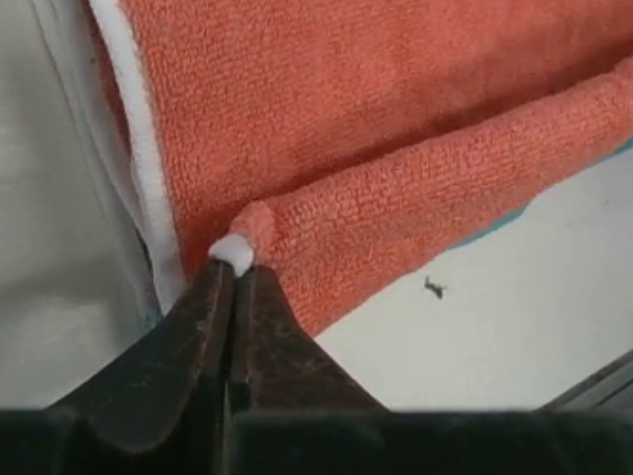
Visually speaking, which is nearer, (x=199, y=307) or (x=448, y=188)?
(x=199, y=307)

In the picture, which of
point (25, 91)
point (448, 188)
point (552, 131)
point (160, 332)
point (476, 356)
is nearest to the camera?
point (160, 332)

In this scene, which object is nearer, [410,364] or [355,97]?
[355,97]

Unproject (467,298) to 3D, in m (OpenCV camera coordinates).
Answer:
(0.053, 0.021, 0.271)

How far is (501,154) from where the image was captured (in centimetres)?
19.5

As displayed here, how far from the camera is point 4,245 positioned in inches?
6.16

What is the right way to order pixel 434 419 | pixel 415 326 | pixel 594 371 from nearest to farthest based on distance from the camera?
pixel 434 419, pixel 415 326, pixel 594 371

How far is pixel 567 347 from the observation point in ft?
1.068

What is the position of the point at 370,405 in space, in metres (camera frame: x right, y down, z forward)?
(0.006, 0.018, 0.081)

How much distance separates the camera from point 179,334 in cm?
10.3

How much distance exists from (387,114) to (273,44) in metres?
0.044

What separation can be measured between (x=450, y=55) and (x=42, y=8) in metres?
0.119

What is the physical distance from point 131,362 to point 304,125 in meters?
0.106

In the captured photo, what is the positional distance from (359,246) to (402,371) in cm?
9.1

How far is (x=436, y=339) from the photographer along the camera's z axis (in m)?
0.263

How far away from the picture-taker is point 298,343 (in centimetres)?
10.1

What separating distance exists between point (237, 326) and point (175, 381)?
0.075 ft

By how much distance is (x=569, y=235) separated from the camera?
1.022ft

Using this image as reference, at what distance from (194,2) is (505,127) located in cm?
9.0

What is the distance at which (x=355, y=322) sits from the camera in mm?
234

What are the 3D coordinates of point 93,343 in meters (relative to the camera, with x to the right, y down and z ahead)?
(-0.053, 0.025, 0.174)

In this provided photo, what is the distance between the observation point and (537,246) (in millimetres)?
296

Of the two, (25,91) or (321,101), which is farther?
(321,101)
